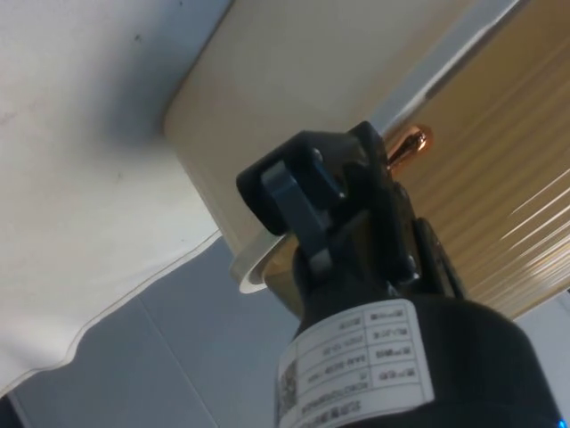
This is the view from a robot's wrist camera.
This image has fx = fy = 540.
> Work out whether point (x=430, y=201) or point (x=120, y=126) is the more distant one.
point (x=120, y=126)
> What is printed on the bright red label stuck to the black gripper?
The label is white, not red; its small print isn't readable.
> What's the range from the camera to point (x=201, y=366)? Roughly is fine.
147 centimetres
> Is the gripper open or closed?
It looks closed.
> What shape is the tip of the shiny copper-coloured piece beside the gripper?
Rounded, like a small knob.
